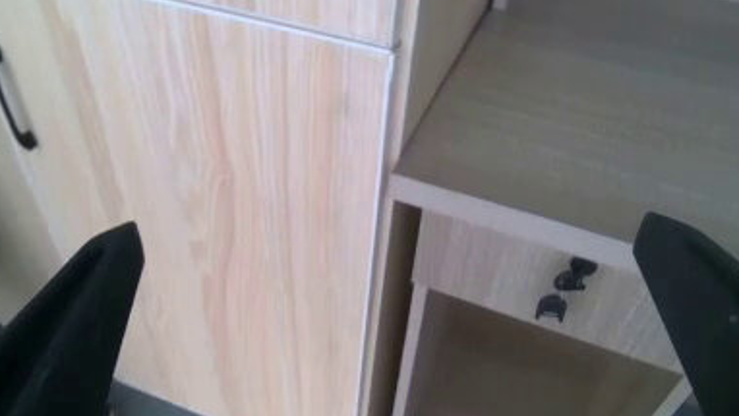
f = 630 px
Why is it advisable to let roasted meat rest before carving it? Resting allows the juices to redistribute, so that the meat remains moist when it is carved.
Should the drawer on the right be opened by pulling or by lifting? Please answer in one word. Pulling
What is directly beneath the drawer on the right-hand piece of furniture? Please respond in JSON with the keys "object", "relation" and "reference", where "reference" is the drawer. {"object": "open compartment", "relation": "under", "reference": "drawer"}
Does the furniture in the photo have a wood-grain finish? Yes, it does.
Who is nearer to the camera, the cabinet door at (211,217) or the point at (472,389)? cabinet door at (211,217)
